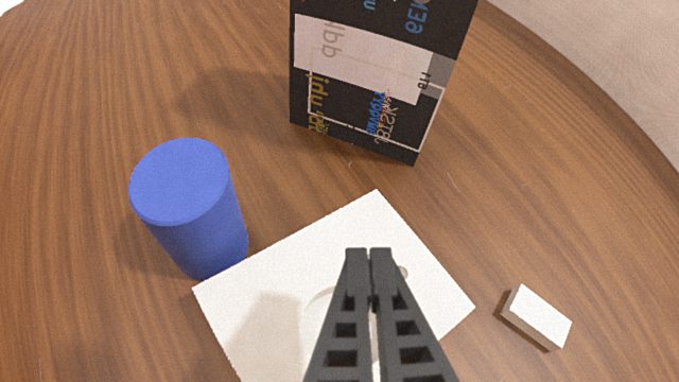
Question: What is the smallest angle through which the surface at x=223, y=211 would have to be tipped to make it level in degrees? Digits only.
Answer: 90

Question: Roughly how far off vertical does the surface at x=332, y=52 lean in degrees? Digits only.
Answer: 0

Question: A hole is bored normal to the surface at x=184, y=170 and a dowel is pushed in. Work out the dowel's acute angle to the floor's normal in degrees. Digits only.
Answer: 0

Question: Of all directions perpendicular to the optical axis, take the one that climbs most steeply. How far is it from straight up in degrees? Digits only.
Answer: 55

